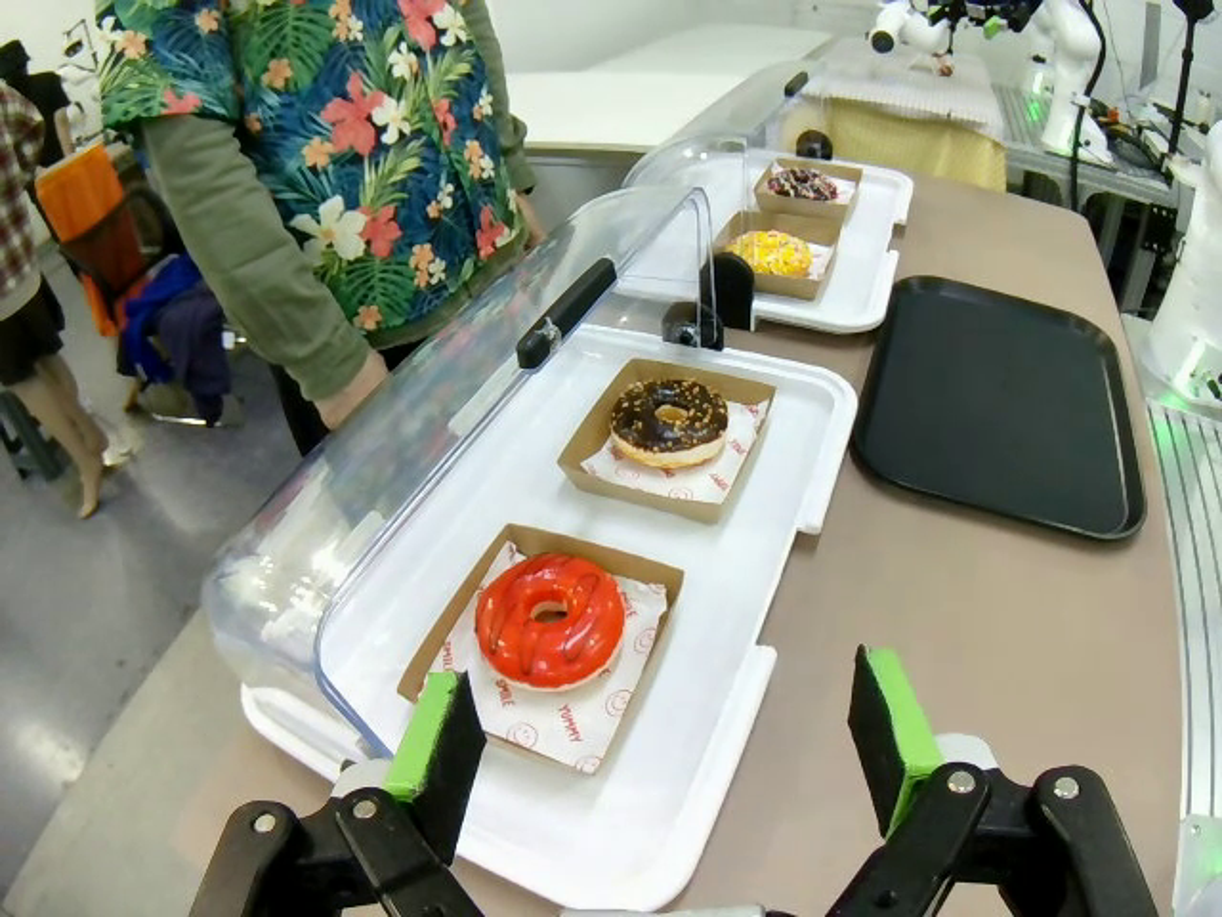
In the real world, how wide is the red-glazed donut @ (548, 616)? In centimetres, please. Approx. 9 centimetres
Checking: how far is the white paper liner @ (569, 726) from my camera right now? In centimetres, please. Approx. 39 centimetres
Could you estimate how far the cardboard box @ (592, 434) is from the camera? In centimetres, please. Approx. 55 centimetres
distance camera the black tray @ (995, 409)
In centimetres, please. Approx. 56 centimetres
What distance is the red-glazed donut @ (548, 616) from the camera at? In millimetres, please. Approx. 430 millimetres
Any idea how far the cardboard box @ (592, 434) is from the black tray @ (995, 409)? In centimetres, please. Approx. 37 centimetres
